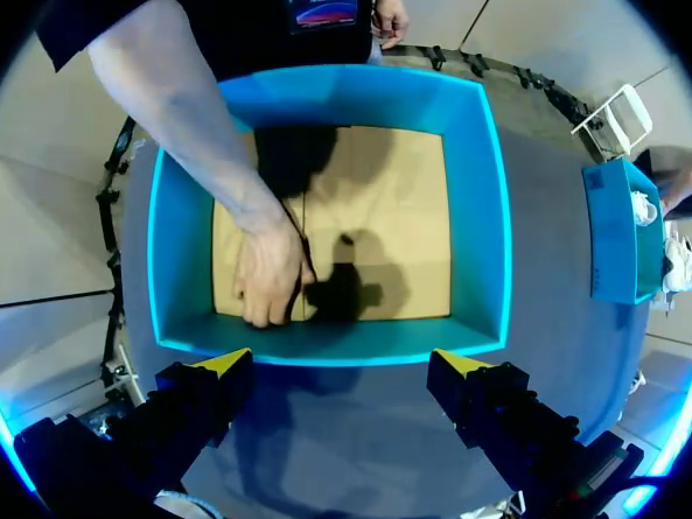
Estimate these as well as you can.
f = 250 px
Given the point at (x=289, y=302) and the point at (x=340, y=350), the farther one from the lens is the point at (x=289, y=302).
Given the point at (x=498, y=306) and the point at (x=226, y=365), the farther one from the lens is the point at (x=498, y=306).
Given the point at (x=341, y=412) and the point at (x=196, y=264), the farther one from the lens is the point at (x=341, y=412).
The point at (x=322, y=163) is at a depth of 33.9 cm.
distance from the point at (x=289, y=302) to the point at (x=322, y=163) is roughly 20.0 cm
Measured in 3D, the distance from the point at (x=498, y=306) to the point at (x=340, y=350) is 16.7 cm.
